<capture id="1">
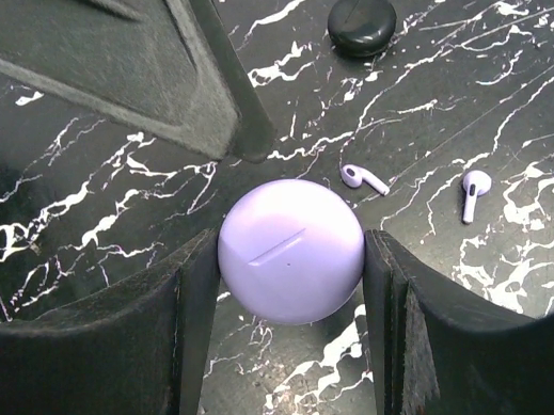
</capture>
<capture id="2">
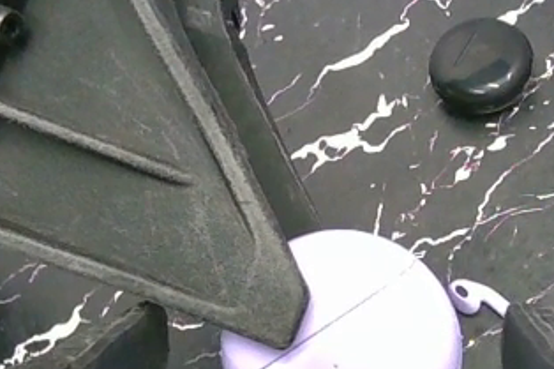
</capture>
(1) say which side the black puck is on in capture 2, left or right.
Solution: Right.
